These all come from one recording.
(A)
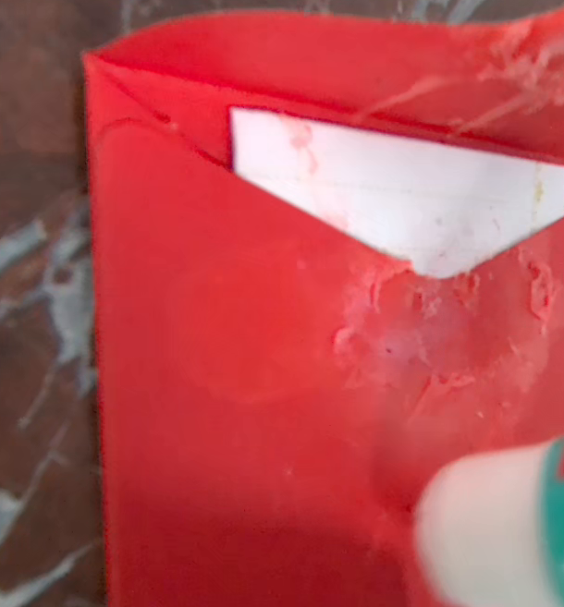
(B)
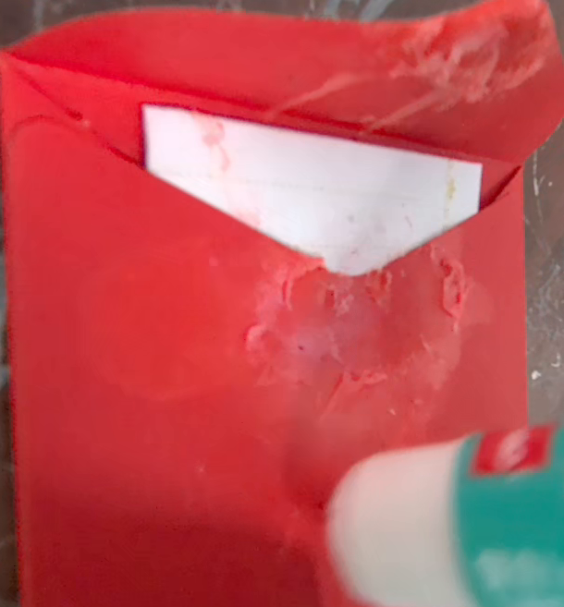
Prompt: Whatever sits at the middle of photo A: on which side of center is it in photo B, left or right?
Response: left

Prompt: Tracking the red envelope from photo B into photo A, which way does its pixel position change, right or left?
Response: right

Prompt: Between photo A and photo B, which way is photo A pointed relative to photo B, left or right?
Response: left

